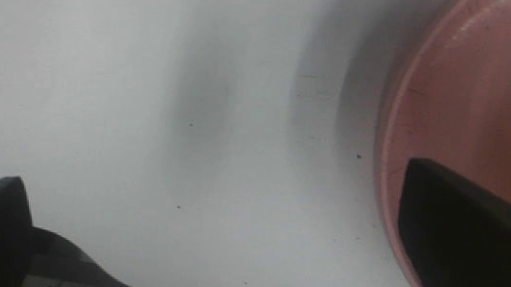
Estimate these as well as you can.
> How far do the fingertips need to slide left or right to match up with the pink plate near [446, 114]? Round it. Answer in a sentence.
The sideways correction needed to align the end effector with the pink plate near [446, 114] is 5 in right.
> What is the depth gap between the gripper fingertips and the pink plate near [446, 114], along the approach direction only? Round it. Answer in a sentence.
Counting only the direction the gripper points, the pink plate near [446, 114] is ahead of the jaw tips by 5 in.
